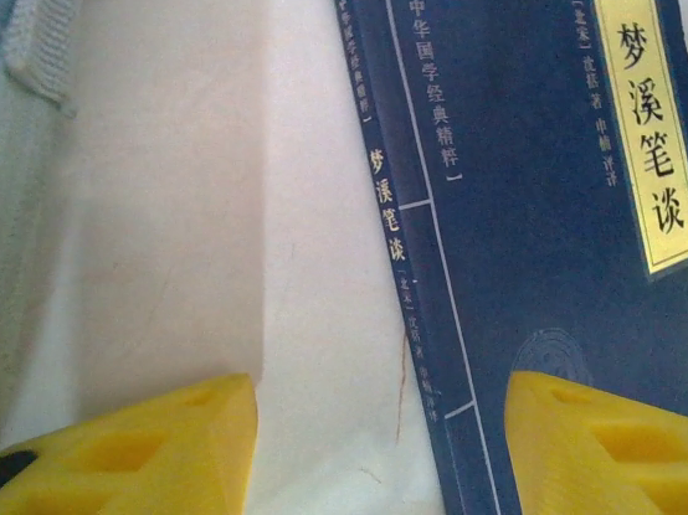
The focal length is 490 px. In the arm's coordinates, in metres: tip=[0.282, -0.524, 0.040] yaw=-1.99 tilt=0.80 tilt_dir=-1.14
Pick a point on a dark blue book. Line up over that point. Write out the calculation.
Dark blue book: at (547, 189)
Going straight down, the gripper lands at: (341, 384)
Offset right in the image ≈ 0.059 m
Offset up in the image ≈ 0.047 m
Image right, in the arm's axes = (cos(yaw), sin(yaw)) = (cos(-1.99), sin(-1.99)) = (-0.407, -0.913)
Image up, in the arm's axes = (-sin(yaw), cos(yaw)) = (0.913, -0.407)
Move = offset right · image right + offset up · image up = 0.059 · (-0.407, -0.913) + 0.047 · (0.913, -0.407) = (0.019, -0.073) m
Goal = tip + move = (0.282, -0.524) + (0.019, -0.073) = (0.301, -0.597) m
Length of the move = √(0.019² + (-0.073)²) = 0.075 m
Lined up already (within 0.02 m)? 0.075 ≥ 0.02, so no
